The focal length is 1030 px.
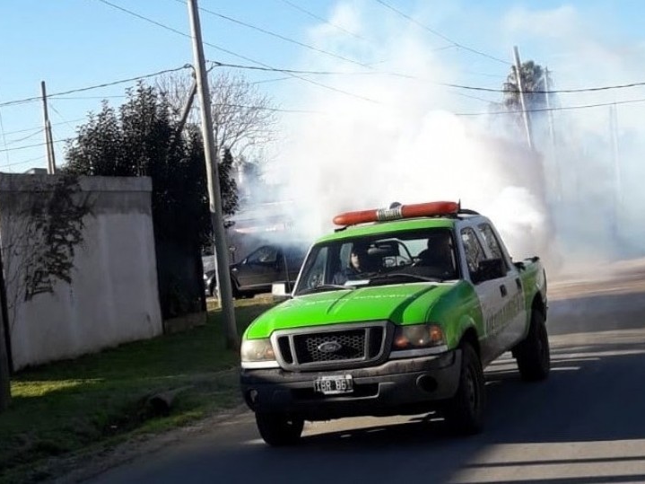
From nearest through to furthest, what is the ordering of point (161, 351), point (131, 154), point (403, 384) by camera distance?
point (403, 384) → point (161, 351) → point (131, 154)

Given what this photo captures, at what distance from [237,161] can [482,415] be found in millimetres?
37667

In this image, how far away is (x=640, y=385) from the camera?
34.8 ft

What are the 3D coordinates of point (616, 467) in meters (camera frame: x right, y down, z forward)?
(2.06, 1.58, 7.24)

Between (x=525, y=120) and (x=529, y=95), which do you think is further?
(x=529, y=95)

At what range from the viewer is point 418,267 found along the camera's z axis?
9.64 m

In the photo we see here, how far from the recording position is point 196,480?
800 cm

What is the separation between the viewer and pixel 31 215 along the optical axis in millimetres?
16711

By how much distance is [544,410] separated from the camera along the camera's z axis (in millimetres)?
9650

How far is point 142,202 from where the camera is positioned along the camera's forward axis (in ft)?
67.7

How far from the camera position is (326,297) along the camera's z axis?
9065 mm

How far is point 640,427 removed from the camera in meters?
8.53

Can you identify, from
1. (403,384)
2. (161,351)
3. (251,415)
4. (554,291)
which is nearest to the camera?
(403,384)

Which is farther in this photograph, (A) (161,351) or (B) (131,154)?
(B) (131,154)

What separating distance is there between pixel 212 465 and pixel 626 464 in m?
3.32

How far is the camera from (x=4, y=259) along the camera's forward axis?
16033 mm

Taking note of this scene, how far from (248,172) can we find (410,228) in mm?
37606

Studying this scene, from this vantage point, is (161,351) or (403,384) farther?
(161,351)

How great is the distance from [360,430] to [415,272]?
1.55m

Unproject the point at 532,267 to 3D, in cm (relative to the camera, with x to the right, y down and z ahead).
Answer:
(249, 30, 1224)

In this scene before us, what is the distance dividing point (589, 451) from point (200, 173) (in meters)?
15.7

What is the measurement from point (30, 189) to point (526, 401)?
32.0 ft

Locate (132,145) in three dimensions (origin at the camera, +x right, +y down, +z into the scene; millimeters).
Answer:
(-4093, -2066, 22039)
